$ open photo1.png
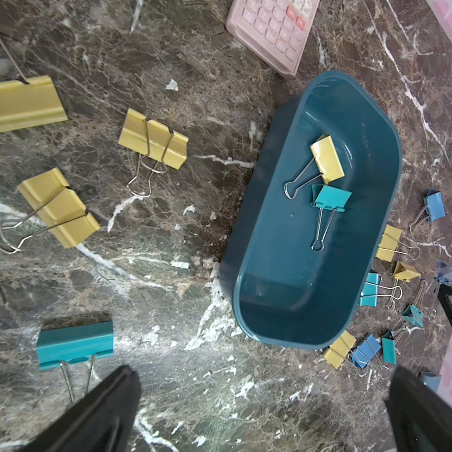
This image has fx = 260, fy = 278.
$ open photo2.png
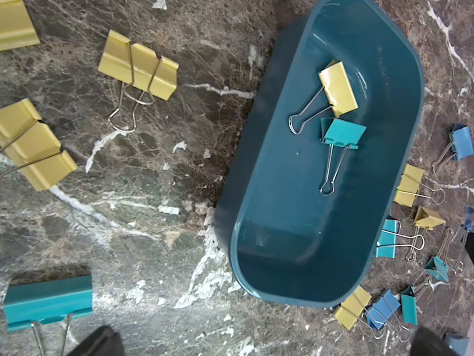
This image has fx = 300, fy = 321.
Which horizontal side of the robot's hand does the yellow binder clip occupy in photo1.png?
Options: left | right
left
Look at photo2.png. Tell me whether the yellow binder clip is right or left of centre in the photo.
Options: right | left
left
